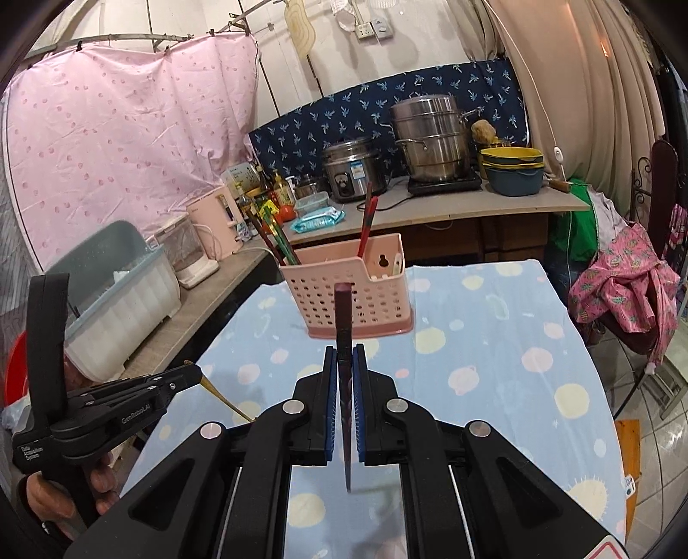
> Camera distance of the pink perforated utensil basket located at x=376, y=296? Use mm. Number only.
391
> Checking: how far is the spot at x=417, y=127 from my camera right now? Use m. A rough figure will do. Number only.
0.79
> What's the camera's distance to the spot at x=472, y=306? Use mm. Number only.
416
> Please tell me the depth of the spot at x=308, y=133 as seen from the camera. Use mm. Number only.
1217
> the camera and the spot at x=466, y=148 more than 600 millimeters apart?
yes
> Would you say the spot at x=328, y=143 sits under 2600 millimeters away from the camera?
yes
